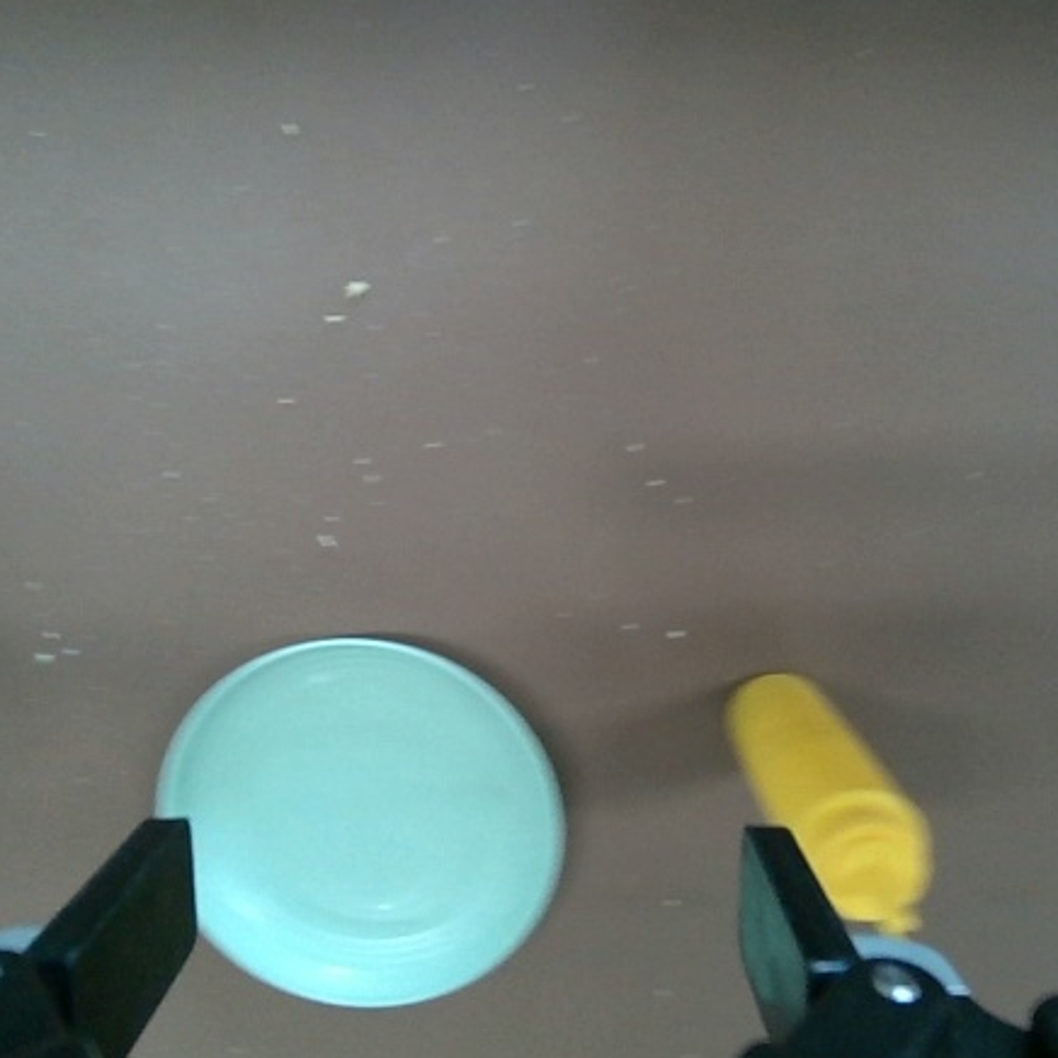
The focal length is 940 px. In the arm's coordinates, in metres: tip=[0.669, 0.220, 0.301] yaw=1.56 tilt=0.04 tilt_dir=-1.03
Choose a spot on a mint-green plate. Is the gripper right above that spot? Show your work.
Mint-green plate: pixel (370, 797)
Spot straight below the gripper: (535, 539)
Offset right in the picture ≈ -0.088 m
Offset up in the picture ≈ -0.135 m
Picture right, in the arm's axes = (cos(yaw), sin(yaw)) = (cos(1.56), sin(1.56)) = (0.011, 1.000)
Picture up, in the arm's axes = (-sin(yaw), cos(yaw)) = (-1.000, 0.011)
Move = offset right × picture right + offset up × picture up = -0.088 × (0.011, 1.000) + (-0.135) × (-1.000, 0.011) = (0.134, -0.089) m
New position = tip + move = (0.669, 0.220) + (0.134, -0.089) = (0.803, 0.131) m
Distance to move = √(0.134² + (-0.089)²) = 0.161 m
Lined up (within 0.02 m)? 0.161 ≥ 0.02, so no
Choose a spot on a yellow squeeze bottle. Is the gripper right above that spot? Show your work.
Yellow squeeze bottle: pixel (816, 777)
Spot straight below the gripper: (535, 539)
Offset right in the picture ≈ 0.112 m
Offset up in the picture ≈ -0.075 m
Picture right, in the arm's axes = (cos(yaw), sin(yaw)) = (cos(1.56), sin(1.56)) = (0.011, 1.000)
Picture up, in the arm's axes = (-sin(yaw), cos(yaw)) = (-1.000, 0.011)
Move = offset right × picture right + offset up × picture up = 0.112 × (0.011, 1.000) + (-0.075) × (-1.000, 0.011) = (0.076, 0.111) m
New position = tip + move = (0.669, 0.220) + (0.076, 0.111) = (0.745, 0.331) m
Distance to move = √(0.076² + 0.111²) = 0.135 m
Lined up (within 0.02 m)? 0.135 ≥ 0.02, so no
